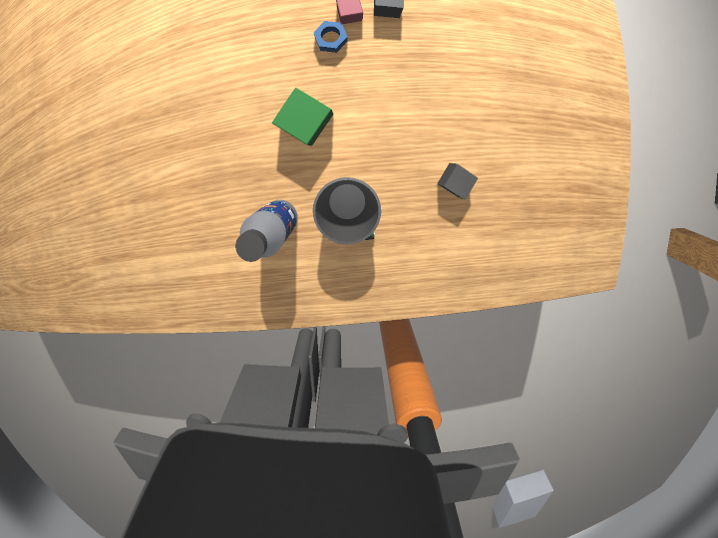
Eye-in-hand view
Checking: how far is the nut near (330, 28) from my camera right now?
The nut near (330, 28) has a depth from the camera of 33.5 cm.
What depth would a depth sensor at the camera report for the cube near (303, 117)?
The cube near (303, 117) lies at roughly 34.3 cm from the camera.
Estimate depth: the spot at (358, 362).
The estimated depth of the spot at (358, 362) from the camera is 128.5 cm.
What's the camera depth reading for the cup near (346, 210)?
The distance from the camera to the cup near (346, 210) is 43.2 cm.
What's the distance to the block near (349, 11) from the camera position?
Measured from the camera, the block near (349, 11) is 31.3 cm away.
When you look at this photo, can you tell me which of the two, the bottle near (266, 230) or the spot at (72, 233), is positioned farther away from the camera that took it?
Checking the bottle near (266, 230) against the spot at (72, 233), the farther from the camera turns out to be the spot at (72, 233).
camera to the spot at (261, 220) distance pls
The photo places the spot at (261, 220) at a depth of 32.3 cm.
The spot at (302, 247) is how far from the camera?
Along the camera's viewing axis, the spot at (302, 247) is 45.2 cm out.
